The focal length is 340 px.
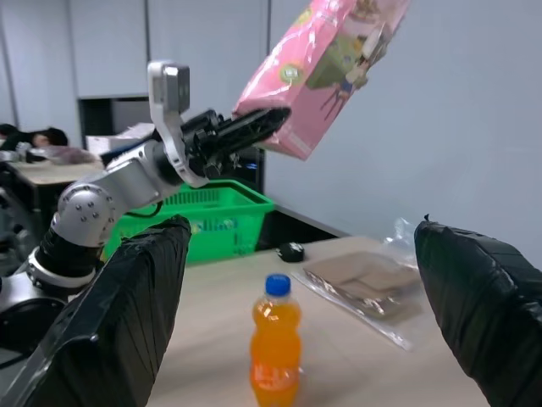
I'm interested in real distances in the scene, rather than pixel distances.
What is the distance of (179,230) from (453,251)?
2.84 inches

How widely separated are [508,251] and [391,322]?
49.8 cm

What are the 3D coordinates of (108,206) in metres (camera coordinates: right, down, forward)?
(-0.153, 0.003, 0.319)

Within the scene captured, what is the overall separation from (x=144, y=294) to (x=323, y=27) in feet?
1.022

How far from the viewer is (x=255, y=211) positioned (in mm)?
786

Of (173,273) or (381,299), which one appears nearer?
(173,273)

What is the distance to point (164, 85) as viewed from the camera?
0.298 meters

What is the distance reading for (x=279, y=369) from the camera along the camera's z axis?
356mm

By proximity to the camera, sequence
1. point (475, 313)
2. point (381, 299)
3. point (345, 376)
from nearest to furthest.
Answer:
1. point (475, 313)
2. point (345, 376)
3. point (381, 299)

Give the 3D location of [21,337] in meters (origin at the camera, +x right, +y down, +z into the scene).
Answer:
(-0.239, 0.129, 0.318)

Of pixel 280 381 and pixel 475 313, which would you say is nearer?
pixel 475 313

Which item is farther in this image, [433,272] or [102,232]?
[102,232]

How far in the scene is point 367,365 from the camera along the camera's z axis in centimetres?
44.3

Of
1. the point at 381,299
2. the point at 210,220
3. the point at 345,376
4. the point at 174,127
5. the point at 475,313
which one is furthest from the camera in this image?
the point at 210,220

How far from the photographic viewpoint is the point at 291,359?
35.7cm

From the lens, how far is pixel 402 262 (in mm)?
686

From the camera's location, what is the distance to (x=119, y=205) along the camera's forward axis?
12.80 inches

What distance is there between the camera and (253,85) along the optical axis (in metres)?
0.324

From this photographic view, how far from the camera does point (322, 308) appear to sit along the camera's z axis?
0.580 m

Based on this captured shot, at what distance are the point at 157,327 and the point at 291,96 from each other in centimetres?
27.3

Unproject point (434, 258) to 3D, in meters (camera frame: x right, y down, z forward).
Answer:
(0.044, 0.015, 0.089)

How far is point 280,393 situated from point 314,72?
0.331m

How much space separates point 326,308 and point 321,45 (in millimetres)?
429
